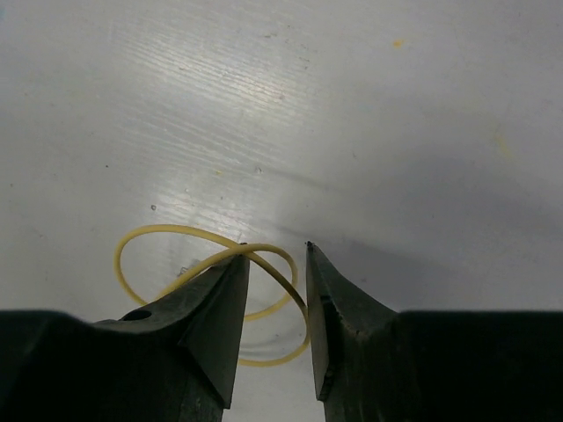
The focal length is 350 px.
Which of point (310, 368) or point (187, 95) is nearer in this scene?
point (187, 95)

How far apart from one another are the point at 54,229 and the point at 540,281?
267 millimetres

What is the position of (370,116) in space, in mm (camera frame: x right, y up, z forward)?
(40, 45, 167)

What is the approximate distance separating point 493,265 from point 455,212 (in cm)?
3.5

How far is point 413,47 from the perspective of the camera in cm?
15.9

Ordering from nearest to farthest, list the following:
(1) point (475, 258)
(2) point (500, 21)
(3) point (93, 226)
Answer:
(2) point (500, 21) < (1) point (475, 258) < (3) point (93, 226)

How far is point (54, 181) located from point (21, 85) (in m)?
0.053

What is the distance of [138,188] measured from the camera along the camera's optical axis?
0.618 feet

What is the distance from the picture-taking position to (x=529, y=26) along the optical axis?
5.99 inches

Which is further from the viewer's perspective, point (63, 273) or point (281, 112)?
point (63, 273)

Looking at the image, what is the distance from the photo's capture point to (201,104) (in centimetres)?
17.5

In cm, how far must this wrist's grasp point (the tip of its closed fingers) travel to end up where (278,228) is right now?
3.6

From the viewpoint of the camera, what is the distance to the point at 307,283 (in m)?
0.167

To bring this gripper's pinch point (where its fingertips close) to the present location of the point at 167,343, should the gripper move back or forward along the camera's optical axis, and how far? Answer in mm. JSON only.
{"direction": "back", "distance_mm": 90}

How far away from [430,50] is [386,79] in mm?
23

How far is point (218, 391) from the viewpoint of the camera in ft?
0.321

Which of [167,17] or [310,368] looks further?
[310,368]

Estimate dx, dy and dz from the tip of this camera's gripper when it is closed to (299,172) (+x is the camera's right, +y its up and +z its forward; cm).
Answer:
(1.1, 3.7, 2.8)

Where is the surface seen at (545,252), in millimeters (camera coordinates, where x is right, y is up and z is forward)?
(129, -22, 171)

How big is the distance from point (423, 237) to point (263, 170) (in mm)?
89

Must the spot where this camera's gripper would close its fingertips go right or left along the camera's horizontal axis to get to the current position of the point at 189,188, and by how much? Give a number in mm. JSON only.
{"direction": "left", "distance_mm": 48}

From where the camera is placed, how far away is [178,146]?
181 millimetres

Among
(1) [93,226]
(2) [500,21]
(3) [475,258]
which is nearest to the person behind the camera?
(2) [500,21]

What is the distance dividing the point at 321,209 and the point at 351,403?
0.122 meters

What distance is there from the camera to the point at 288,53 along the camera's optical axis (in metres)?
0.166

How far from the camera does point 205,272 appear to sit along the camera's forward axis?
0.109m

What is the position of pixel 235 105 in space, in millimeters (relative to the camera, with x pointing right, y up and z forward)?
(-27, 52, 174)
